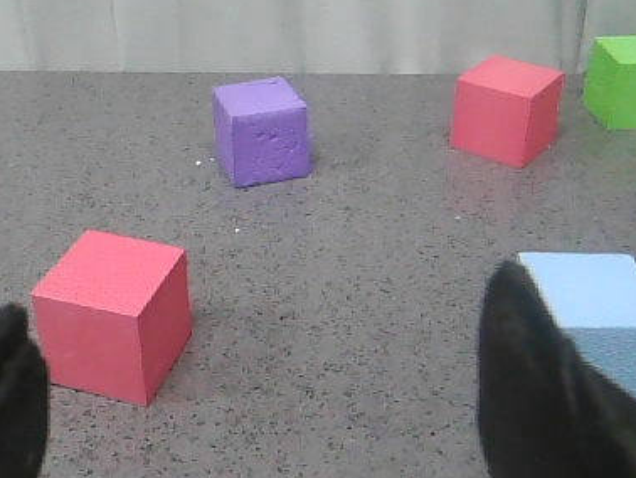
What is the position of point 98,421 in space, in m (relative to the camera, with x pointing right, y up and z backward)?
(-0.112, -0.092, -0.423)

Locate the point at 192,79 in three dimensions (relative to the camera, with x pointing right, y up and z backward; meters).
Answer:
(-0.121, 0.153, -0.783)

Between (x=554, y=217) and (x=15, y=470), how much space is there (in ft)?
1.718

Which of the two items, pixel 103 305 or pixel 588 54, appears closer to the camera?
pixel 103 305

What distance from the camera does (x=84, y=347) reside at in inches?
16.46

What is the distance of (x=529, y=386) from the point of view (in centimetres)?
10.3

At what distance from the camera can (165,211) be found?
1.928 feet

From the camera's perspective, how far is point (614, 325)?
1.309 ft

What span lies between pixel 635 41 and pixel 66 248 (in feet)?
1.606

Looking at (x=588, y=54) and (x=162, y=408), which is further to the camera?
(x=588, y=54)

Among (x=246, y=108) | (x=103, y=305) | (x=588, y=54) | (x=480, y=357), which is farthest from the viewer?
(x=588, y=54)

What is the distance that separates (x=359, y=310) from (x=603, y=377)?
0.405 m

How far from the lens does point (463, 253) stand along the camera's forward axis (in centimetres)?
54.7

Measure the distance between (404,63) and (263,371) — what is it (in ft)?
1.414

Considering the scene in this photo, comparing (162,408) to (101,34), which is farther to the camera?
(101,34)

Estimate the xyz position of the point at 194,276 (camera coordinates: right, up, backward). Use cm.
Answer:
(-7.9, -2.4, -52.3)

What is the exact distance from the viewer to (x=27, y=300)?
0.502m

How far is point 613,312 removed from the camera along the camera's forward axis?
1.335 feet

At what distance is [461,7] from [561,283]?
1.342 ft

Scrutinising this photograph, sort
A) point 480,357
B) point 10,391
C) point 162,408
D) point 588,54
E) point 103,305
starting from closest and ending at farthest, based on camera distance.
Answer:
point 10,391 < point 480,357 < point 103,305 < point 162,408 < point 588,54

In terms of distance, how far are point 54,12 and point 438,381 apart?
0.533 m

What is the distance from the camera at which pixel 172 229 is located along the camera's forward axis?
0.567 m

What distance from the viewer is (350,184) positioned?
620 mm
